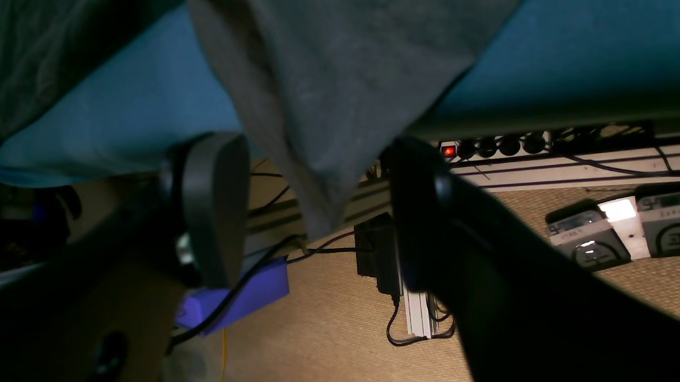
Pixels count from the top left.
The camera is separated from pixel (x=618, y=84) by 3.9 inches.
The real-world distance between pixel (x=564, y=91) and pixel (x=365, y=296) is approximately 38.9 inches.
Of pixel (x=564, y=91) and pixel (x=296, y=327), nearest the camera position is pixel (x=564, y=91).
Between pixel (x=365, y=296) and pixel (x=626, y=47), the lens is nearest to pixel (x=626, y=47).
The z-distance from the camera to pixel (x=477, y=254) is 2.8 inches.
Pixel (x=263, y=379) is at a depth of 53.2 inches.
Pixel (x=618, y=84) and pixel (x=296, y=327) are 48.8 inches apart.
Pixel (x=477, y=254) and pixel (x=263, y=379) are 58.7 inches apart.
